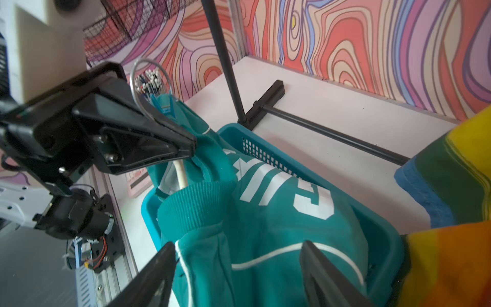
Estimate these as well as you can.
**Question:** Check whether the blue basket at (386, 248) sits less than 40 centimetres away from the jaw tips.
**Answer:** Yes.

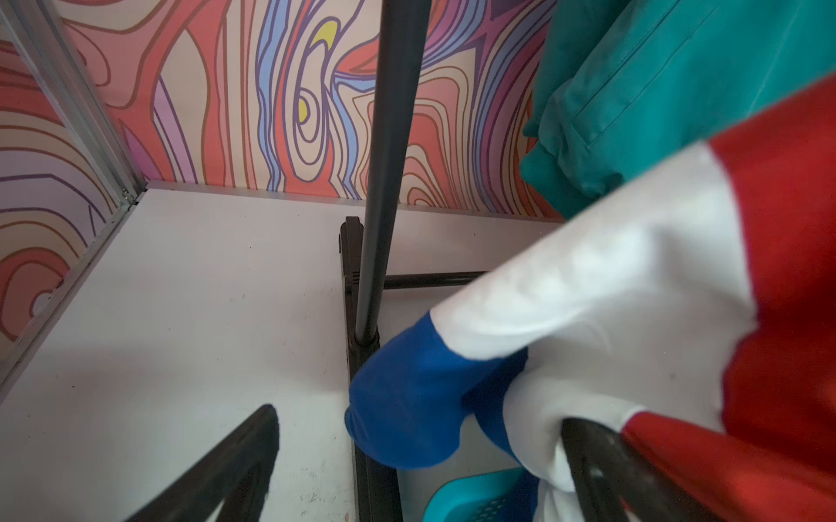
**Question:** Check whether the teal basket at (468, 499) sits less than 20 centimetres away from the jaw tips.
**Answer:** Yes.

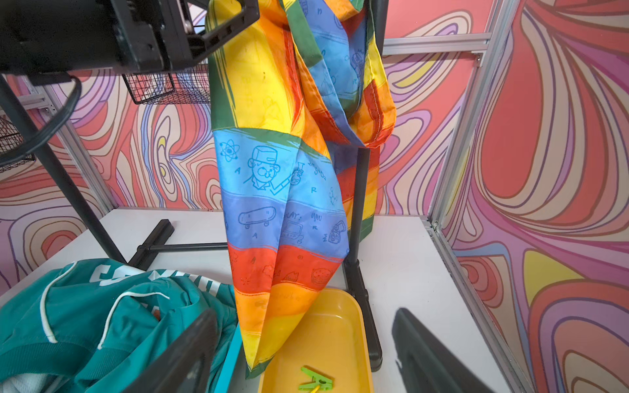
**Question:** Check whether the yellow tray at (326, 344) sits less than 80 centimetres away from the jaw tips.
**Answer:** Yes.

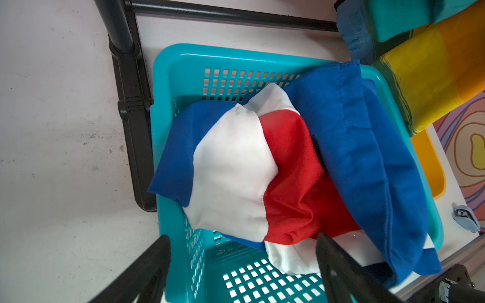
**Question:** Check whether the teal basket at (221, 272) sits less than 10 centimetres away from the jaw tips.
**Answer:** No.

